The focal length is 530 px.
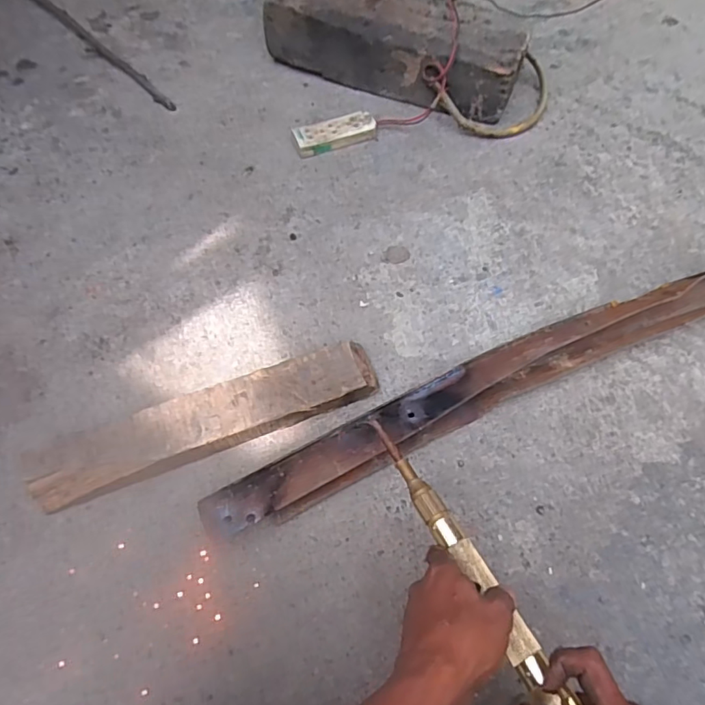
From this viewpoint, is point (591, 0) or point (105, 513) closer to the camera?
point (105, 513)

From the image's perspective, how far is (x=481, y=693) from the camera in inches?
20.03

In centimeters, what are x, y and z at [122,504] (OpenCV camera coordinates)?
(-26.2, 17.4, 60.9)

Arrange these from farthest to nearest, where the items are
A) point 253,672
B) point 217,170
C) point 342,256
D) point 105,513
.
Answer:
point 217,170
point 342,256
point 105,513
point 253,672

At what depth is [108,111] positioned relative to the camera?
92.0 cm

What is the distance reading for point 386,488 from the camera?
24.02 inches

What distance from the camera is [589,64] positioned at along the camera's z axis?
966 mm

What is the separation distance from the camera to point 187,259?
0.772m

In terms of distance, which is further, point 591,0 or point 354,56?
point 591,0

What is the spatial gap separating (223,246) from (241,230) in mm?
39

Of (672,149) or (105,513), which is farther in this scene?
(672,149)

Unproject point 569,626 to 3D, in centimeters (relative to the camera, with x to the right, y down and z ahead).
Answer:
(22.8, 28.7, 53.4)

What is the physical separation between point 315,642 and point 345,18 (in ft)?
2.921

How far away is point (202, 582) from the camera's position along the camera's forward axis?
1.846 feet

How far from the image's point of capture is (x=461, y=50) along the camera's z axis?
816 millimetres

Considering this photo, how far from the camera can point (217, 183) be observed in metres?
0.841

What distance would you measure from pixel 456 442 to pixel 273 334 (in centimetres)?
27.9

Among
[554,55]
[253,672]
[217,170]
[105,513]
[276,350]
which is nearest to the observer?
[253,672]

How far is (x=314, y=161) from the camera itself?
2.835 feet

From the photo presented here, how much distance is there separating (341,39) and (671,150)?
57.9 cm

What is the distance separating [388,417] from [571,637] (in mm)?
297

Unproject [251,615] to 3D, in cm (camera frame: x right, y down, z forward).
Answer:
(-10.5, 27.5, 55.0)

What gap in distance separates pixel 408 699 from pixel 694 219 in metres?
0.815
